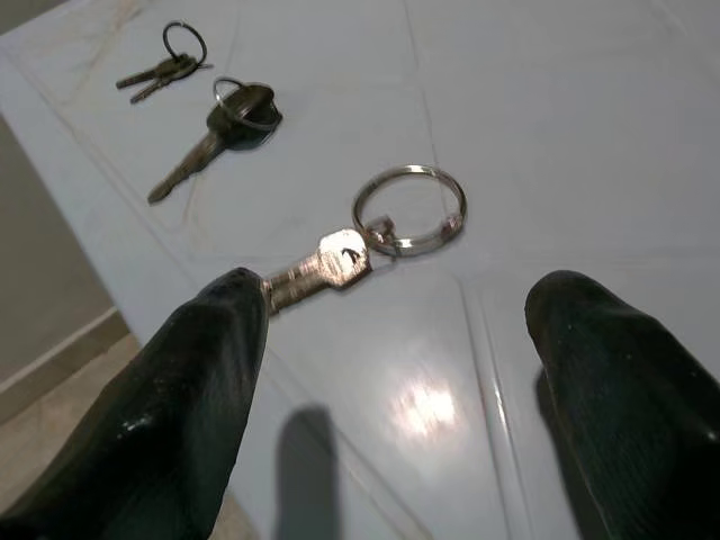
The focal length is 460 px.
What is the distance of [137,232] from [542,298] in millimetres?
170

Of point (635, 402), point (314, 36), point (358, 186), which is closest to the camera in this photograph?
point (635, 402)

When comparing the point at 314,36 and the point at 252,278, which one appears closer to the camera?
the point at 252,278

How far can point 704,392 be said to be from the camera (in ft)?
0.20

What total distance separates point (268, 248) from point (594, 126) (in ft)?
0.45

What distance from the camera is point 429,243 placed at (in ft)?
0.53

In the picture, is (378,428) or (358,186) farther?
(358,186)

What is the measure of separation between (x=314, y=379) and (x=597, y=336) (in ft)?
0.28

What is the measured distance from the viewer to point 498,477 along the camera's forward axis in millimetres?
112

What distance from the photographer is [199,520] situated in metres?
0.07

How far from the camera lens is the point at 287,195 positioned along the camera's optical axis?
0.629 feet

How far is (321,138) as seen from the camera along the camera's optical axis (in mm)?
210

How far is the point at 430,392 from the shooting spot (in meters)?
0.13

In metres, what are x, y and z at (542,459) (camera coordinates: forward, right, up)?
(0.112, 0.045, -0.048)

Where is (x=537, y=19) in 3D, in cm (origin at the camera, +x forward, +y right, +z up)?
(23.5, 9.2, 12.6)

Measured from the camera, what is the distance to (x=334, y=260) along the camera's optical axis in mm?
163

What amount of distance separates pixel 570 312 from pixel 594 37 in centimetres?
18.9

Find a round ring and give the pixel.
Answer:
(371, 231)
